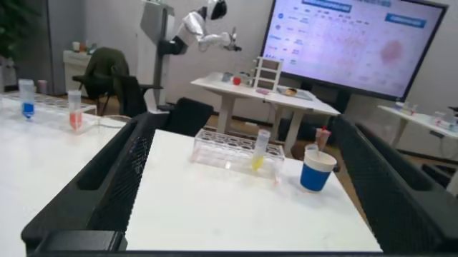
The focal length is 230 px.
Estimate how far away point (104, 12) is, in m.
3.350
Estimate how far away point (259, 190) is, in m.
0.561
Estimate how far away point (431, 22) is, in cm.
260.1
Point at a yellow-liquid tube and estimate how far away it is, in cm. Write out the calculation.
Pixel: (260, 151)
Opposite edges: (254, 169), (265, 130)
Size in the image = sqrt((265 - 254)**2 + (169 - 130)**2) = 41 px
Actual size ~ 10.9 cm
Distance = focal length * actual size / size in the image = 230 * 10.9 / 41 = 61.1 cm
